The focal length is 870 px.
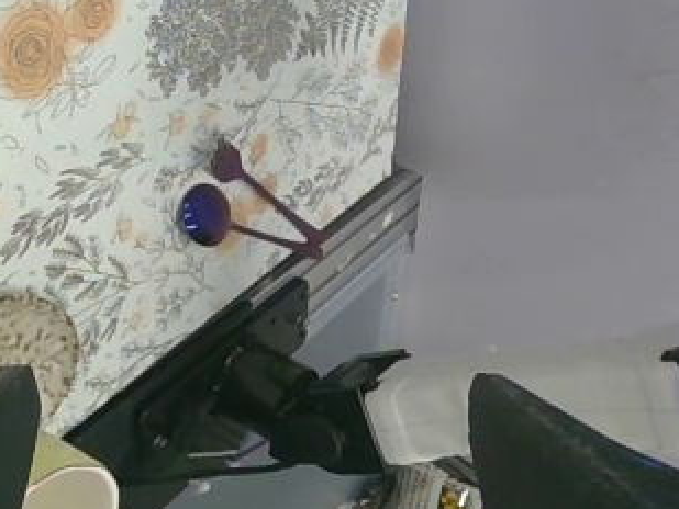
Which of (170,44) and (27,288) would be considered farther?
(170,44)

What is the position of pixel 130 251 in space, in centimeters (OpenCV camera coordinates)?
(-12.4, -0.2, 50.3)

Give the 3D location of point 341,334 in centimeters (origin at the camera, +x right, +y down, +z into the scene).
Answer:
(0.1, 7.6, 82.1)

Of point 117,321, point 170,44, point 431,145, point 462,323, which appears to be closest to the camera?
point 170,44

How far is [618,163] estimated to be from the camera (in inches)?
28.13

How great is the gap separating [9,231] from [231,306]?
238mm

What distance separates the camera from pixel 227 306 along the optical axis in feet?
2.059

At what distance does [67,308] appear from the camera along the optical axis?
18.46 inches

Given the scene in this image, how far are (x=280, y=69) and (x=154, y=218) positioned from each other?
13.8 cm

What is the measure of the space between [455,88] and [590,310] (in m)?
0.232

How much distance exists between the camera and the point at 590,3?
66.6cm

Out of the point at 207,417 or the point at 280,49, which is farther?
the point at 207,417

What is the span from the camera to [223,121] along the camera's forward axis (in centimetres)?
53.8

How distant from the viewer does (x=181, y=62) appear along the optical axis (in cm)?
48.4

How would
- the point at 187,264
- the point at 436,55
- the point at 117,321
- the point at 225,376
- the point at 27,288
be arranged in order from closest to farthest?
the point at 27,288, the point at 117,321, the point at 187,264, the point at 225,376, the point at 436,55

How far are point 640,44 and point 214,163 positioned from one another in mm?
336

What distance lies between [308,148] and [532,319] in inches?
12.45

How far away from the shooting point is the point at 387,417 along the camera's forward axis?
21.49 inches

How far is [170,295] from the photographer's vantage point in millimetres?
553

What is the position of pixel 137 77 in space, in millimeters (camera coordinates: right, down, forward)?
(-108, -95, 457)

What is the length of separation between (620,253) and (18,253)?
1.685 ft

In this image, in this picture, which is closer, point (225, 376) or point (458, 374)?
point (458, 374)

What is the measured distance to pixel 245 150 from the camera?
0.572 meters
